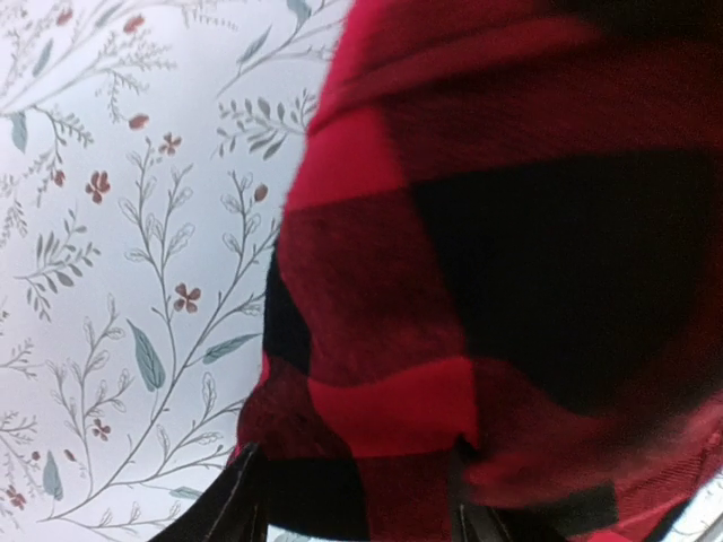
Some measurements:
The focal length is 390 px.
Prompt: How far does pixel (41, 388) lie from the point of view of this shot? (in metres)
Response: I'd estimate 0.154 metres.

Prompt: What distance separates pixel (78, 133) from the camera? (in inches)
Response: It's 6.6 inches away.

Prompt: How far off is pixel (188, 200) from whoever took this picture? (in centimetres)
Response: It's roughly 16.5 centimetres from the lens.

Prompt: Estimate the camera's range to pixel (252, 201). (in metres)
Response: Estimated at 0.165 metres.

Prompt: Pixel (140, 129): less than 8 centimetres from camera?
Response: no

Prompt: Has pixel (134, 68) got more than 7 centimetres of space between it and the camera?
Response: yes

